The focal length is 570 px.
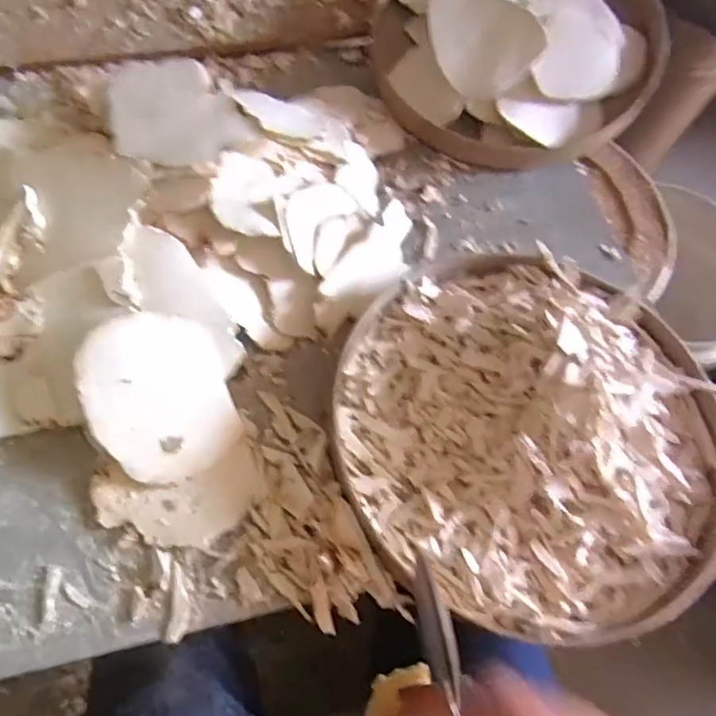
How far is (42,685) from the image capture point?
0.833 m

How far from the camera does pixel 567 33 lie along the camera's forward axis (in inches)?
22.84

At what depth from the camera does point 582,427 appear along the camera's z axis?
423 millimetres

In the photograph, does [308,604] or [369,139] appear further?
[369,139]

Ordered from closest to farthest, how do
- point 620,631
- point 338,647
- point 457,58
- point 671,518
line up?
1. point 620,631
2. point 671,518
3. point 457,58
4. point 338,647

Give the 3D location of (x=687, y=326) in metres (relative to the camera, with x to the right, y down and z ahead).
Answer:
(0.513, -0.051, 0.922)

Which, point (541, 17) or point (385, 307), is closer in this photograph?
point (385, 307)

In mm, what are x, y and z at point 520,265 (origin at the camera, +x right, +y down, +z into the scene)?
(145, -84, 516)

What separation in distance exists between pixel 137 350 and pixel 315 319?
15.0 centimetres

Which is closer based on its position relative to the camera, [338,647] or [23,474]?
[23,474]

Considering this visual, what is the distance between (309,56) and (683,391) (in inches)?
21.11

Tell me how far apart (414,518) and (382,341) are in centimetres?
14.9

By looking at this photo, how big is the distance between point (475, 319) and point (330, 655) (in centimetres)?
41.4

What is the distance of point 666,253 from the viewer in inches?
23.21

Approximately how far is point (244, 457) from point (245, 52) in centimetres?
48.4

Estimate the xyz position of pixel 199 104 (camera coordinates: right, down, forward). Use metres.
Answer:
(-0.140, -0.223, 0.484)

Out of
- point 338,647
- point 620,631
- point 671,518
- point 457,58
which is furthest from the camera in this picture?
point 338,647

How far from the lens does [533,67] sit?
1.889ft

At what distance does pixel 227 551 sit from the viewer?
415 millimetres

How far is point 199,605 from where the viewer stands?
0.400 meters

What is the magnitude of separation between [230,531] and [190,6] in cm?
59.1

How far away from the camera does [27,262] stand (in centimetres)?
44.4

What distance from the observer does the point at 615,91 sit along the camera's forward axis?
61.4 centimetres
